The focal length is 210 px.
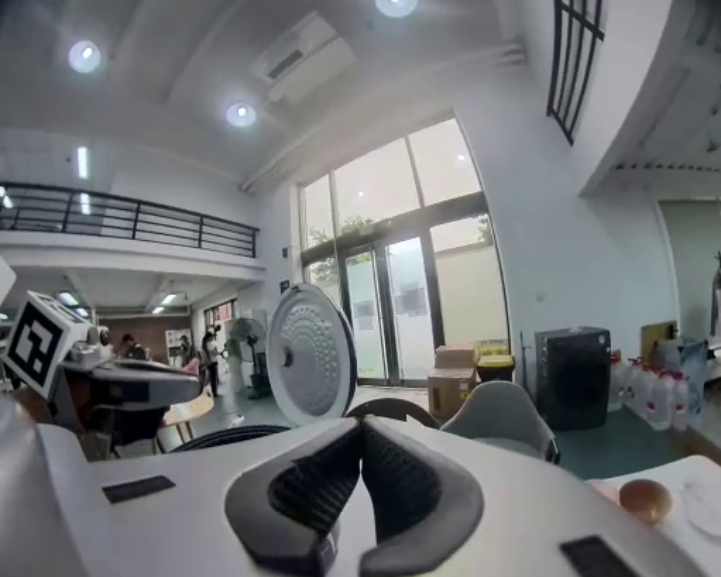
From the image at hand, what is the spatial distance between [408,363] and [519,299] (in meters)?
2.17

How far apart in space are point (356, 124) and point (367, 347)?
15.752 feet

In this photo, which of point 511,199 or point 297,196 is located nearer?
point 511,199

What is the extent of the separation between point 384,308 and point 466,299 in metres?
1.51

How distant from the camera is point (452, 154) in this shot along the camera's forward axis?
11.833 feet

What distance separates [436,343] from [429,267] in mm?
1334

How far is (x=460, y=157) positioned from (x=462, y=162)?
0.13 metres

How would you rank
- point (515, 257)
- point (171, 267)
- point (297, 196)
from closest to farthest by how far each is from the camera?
point (515, 257), point (171, 267), point (297, 196)

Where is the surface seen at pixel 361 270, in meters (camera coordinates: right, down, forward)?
(0.030, -0.384, 4.497)

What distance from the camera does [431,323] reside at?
11.861 feet

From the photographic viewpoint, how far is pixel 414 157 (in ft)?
13.23

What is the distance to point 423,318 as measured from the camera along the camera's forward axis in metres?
3.69

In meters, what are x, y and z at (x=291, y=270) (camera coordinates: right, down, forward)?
(-1.703, -0.471, 5.204)

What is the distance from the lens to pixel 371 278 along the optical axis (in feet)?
14.25

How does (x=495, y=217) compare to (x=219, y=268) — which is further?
(x=219, y=268)

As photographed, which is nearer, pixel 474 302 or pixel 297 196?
pixel 474 302

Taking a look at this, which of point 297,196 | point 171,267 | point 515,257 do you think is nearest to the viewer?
point 515,257

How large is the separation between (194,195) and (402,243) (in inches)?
211.13

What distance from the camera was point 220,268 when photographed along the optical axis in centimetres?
487.9

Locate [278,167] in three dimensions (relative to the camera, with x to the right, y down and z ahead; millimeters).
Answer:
(-2146, -3268, 5243)

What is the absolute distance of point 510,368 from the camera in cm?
229.4

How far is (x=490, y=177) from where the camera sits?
2.98m

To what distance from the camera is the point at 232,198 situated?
560.1cm
